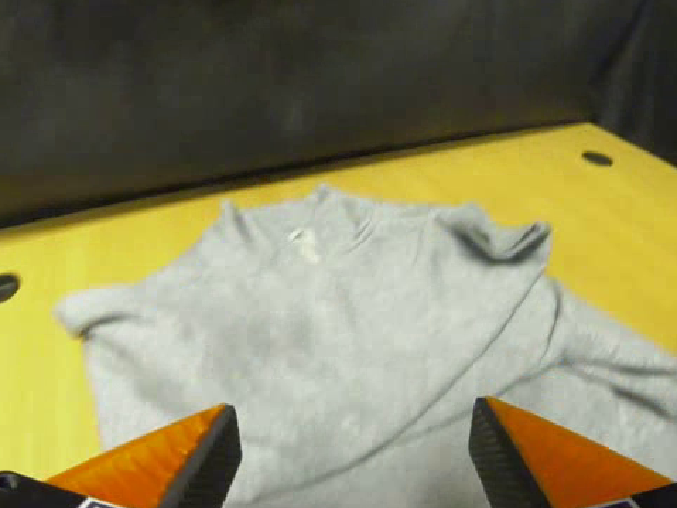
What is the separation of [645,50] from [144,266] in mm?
861

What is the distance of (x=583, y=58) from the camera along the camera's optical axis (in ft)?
1.870

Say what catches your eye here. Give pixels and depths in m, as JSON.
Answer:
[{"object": "grey zip-neck garment", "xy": [361, 337], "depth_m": 0.328}]

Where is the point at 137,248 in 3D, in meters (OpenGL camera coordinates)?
(-0.205, 0.004, -0.431)

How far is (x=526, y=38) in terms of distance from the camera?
20.41 inches

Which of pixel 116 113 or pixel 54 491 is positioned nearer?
pixel 54 491

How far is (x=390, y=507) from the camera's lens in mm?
222

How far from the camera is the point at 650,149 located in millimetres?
696

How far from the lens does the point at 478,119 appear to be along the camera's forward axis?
57.3 cm

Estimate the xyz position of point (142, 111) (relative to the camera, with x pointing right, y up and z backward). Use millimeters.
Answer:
(-206, 163, -415)

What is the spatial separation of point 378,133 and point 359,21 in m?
0.159

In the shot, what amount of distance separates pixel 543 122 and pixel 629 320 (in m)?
0.435

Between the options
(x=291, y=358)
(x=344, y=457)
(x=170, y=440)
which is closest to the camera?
(x=170, y=440)

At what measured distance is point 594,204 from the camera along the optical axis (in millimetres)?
501

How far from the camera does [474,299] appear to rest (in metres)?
0.351

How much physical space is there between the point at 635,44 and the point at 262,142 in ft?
2.183

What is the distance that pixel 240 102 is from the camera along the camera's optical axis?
45.1 cm

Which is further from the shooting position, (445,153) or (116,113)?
(445,153)
